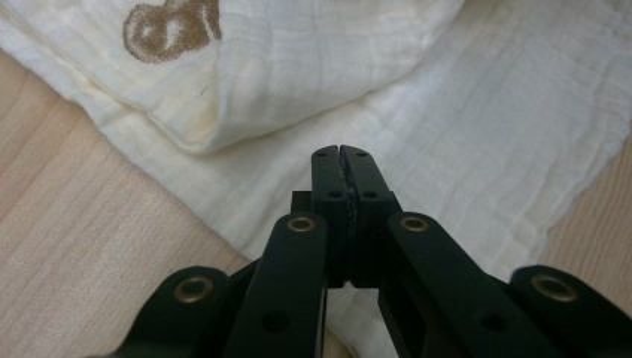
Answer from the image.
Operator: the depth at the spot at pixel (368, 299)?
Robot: 103 mm
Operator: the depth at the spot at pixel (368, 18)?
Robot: 130 mm
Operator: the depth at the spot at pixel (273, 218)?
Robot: 108 mm
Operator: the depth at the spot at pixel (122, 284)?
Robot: 99 mm
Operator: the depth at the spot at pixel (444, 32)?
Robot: 131 mm
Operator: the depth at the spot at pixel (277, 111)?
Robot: 115 mm
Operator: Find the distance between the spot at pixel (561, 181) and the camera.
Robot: 120 mm
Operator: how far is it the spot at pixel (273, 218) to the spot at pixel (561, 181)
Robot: 107 mm
